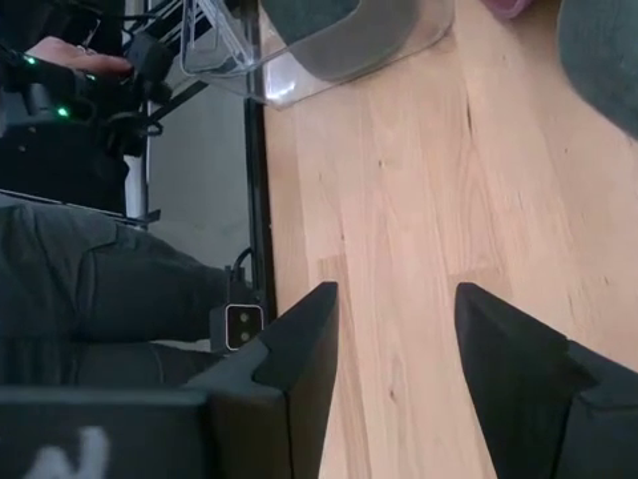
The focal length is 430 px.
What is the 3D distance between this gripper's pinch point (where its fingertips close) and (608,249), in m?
0.23

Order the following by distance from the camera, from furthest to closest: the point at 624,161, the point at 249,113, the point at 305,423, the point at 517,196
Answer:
1. the point at 249,113
2. the point at 517,196
3. the point at 624,161
4. the point at 305,423

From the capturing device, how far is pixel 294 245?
1.471 feet

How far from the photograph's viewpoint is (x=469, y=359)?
9.3cm

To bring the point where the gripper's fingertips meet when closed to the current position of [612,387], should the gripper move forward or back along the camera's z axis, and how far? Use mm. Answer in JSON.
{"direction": "back", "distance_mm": 51}

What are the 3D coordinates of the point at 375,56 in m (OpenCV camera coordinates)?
(0.053, -0.169, 0.395)

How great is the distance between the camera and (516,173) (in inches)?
12.32

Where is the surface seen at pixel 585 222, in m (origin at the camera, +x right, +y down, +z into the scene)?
(0.181, -0.011, 0.277)

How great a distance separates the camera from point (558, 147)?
0.30 m

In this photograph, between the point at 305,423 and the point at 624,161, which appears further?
the point at 624,161

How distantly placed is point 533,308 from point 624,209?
0.287 feet

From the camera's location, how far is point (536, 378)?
2.54 inches

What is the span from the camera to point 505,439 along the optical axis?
0.250 ft

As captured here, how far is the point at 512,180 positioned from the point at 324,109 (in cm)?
21.5

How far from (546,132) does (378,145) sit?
14.8 cm

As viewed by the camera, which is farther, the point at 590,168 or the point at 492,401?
the point at 590,168

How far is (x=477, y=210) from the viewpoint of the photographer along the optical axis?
327 mm

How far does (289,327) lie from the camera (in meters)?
0.08

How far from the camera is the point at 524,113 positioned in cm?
31.6

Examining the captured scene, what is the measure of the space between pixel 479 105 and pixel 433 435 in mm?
263

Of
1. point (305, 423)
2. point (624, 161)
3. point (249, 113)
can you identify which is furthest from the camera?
point (249, 113)

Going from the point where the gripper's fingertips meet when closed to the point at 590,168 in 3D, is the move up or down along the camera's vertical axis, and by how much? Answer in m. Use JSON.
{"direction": "up", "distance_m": 0.067}

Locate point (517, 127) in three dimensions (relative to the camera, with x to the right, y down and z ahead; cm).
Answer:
(15.3, -8.6, 31.8)

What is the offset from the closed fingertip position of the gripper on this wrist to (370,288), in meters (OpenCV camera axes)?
(0.026, 0.025, 0.273)

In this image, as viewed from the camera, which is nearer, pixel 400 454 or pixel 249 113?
pixel 400 454

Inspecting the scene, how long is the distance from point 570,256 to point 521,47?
0.17 metres

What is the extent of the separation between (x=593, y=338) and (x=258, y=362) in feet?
0.91
